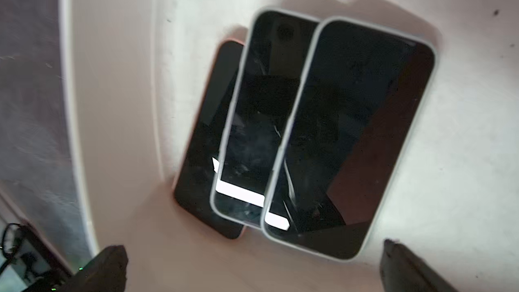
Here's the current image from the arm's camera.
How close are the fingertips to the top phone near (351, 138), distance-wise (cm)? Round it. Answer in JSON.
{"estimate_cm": 12}
